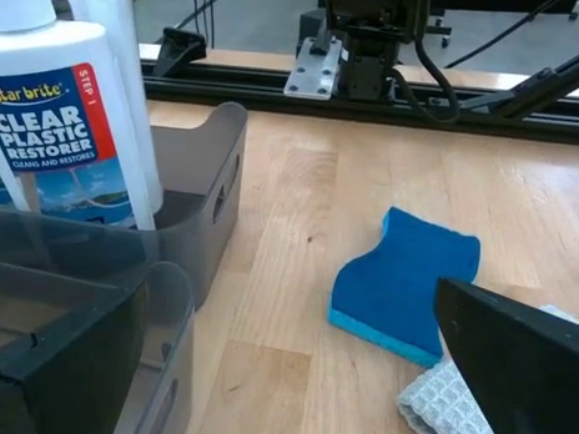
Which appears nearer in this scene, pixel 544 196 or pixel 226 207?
pixel 226 207

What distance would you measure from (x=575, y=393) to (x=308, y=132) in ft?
1.21

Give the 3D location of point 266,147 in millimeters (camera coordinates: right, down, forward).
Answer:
(-23, -67, 392)

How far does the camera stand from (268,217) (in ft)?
1.03

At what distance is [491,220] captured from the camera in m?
0.33

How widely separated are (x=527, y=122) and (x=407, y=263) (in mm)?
249

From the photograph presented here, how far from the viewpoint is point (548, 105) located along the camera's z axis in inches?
17.24

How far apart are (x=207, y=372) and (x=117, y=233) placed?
0.09m

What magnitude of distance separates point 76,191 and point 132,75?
0.210 ft

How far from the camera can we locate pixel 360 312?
0.770 feet

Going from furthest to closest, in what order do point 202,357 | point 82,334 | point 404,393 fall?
point 202,357
point 404,393
point 82,334

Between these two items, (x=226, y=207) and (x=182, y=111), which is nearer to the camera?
(x=226, y=207)

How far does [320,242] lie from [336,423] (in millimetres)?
128

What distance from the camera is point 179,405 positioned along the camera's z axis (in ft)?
0.55

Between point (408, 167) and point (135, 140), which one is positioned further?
point (408, 167)

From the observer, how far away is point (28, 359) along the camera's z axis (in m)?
0.06

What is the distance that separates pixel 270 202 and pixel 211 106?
18.2 centimetres

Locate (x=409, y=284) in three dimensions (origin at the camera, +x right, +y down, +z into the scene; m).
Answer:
(0.072, 0.041, 0.251)

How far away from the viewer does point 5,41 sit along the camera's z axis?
0.15 metres

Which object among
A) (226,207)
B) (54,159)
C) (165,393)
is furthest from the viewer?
(226,207)

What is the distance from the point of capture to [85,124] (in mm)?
177

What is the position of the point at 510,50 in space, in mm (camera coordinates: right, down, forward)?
(1475, -1116, 2850)

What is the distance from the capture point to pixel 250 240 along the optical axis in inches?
11.61
